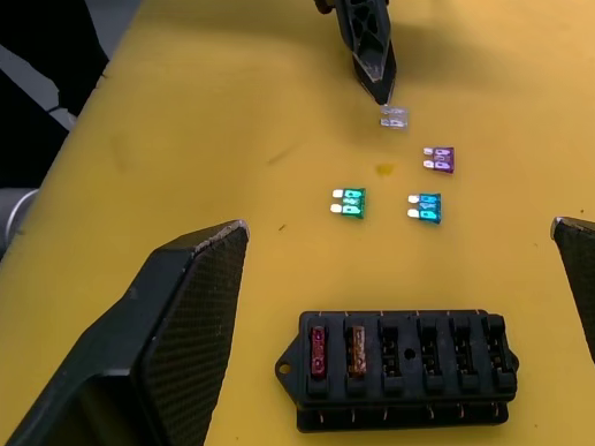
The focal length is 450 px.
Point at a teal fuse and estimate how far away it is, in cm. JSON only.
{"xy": [428, 209], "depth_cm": 25.6}
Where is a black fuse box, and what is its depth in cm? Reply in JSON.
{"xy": [357, 370], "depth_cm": 18.0}
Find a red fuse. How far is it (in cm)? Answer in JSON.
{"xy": [317, 333], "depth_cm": 18.6}
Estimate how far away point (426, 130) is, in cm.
29.7
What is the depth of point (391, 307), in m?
0.23
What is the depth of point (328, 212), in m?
0.25
